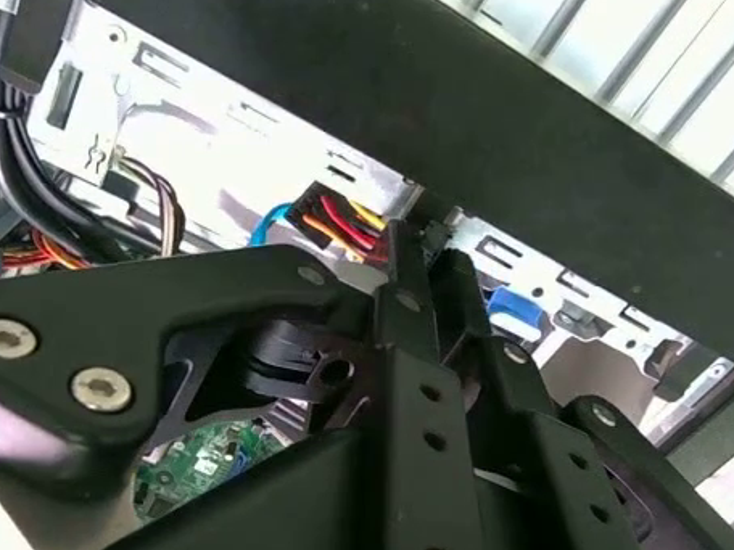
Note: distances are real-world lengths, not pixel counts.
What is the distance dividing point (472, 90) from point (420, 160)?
1.9 cm

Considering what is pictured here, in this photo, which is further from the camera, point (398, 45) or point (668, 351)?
point (668, 351)

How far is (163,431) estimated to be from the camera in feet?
0.311

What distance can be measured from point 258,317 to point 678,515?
0.243 feet

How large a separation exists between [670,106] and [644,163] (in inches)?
7.79

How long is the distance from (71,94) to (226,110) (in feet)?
0.462

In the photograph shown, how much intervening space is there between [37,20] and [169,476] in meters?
0.346

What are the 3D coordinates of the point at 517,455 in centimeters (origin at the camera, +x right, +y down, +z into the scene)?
(2.3, 2.8, 9.8)

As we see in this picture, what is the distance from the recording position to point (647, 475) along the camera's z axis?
0.105 meters

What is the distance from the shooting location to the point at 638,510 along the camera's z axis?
104 millimetres

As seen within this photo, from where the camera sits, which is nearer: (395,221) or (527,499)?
(527,499)

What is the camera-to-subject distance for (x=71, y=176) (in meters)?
0.318

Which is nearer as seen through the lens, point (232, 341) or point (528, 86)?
point (232, 341)

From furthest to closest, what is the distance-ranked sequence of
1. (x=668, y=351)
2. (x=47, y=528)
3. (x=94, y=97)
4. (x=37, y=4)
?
(x=94, y=97), (x=668, y=351), (x=37, y=4), (x=47, y=528)

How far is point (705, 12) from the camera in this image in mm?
294

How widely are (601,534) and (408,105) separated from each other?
9.6 centimetres

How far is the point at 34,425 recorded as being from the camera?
6.4cm

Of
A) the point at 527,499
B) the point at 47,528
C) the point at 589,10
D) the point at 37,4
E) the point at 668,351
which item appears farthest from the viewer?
the point at 589,10

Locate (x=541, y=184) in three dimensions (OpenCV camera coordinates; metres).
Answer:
(0.041, -0.021, 0.150)

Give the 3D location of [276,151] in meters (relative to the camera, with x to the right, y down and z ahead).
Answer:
(-0.021, -0.028, 0.149)

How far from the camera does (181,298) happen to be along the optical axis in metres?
0.091

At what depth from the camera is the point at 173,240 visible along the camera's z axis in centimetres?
28.2

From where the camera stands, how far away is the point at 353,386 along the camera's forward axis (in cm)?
10.5
